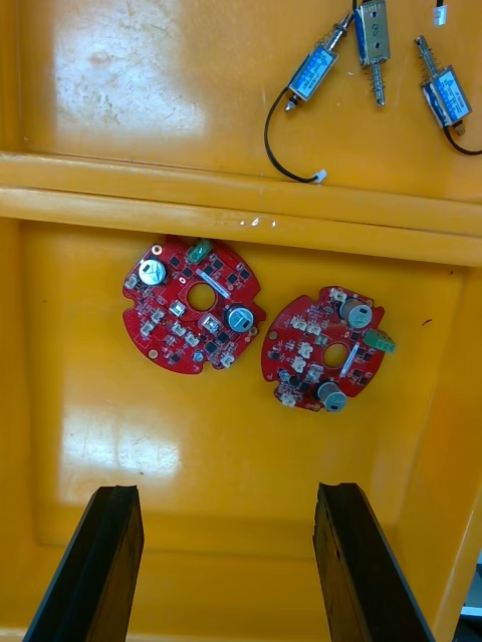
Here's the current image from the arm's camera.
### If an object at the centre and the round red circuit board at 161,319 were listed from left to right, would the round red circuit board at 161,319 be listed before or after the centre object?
before

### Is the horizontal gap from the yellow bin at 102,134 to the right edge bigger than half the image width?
yes

